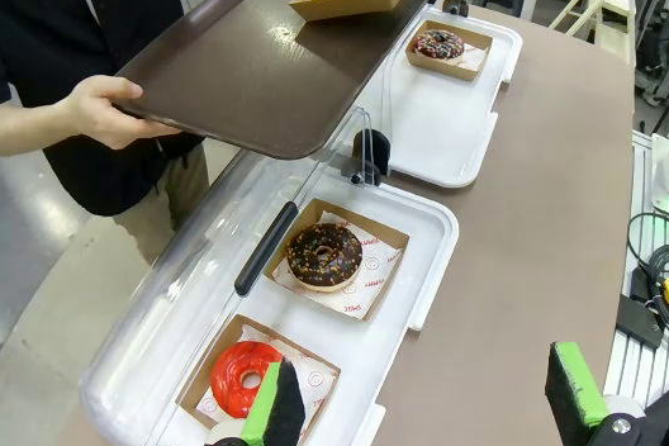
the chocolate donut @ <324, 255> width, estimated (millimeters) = 93
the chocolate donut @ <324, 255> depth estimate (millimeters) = 564
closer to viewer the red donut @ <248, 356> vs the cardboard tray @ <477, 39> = red donut
